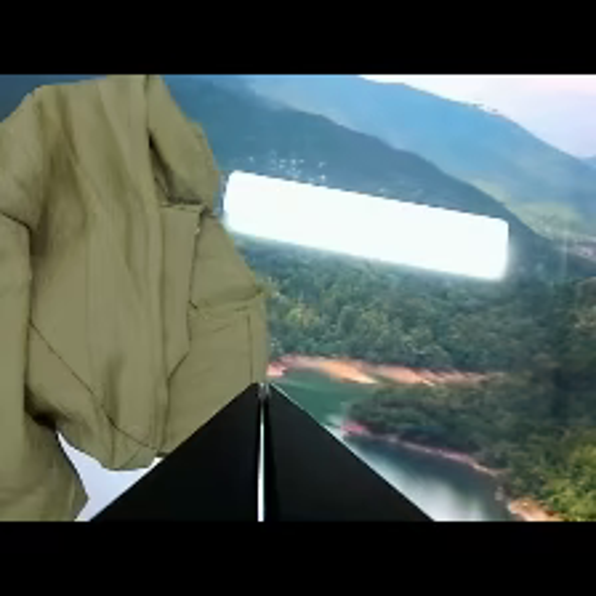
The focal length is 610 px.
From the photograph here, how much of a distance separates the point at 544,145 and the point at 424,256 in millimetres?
126

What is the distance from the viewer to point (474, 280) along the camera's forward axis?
1.437ft

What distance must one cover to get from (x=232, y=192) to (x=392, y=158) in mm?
122

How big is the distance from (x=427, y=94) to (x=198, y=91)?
0.174m

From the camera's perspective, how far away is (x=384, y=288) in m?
0.436

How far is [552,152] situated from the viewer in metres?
0.454

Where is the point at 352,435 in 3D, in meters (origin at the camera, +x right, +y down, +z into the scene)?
(0.064, 0.071, 0.416)

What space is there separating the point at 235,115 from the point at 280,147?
0.141 feet

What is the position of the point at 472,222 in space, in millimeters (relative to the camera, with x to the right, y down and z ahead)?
(155, -79, 445)

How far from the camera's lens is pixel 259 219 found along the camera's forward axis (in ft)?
1.459

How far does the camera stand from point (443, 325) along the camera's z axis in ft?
1.419

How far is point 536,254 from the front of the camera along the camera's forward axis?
441mm

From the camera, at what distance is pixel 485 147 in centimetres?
45.5

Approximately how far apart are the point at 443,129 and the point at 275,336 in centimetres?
20.3

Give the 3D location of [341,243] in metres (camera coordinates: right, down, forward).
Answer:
(0.060, -0.064, 0.442)

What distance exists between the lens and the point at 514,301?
436 millimetres

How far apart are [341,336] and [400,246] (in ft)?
0.262

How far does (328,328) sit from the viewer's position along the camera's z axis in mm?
430
